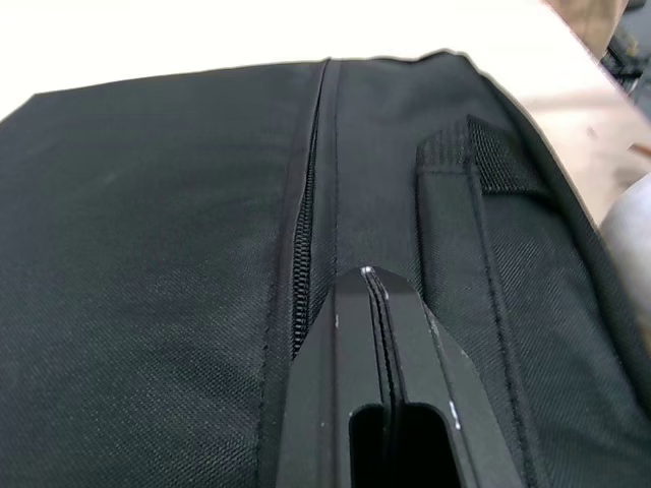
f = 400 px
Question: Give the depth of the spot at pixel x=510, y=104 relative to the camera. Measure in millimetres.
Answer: ~169 millimetres

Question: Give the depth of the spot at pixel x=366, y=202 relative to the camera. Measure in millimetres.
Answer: ~124 millimetres

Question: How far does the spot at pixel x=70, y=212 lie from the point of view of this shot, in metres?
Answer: ~0.146 metres

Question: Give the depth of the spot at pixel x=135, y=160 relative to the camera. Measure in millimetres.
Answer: ~163 millimetres

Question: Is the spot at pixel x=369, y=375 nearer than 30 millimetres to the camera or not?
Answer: no

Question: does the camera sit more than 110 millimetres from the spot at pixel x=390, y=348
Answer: no

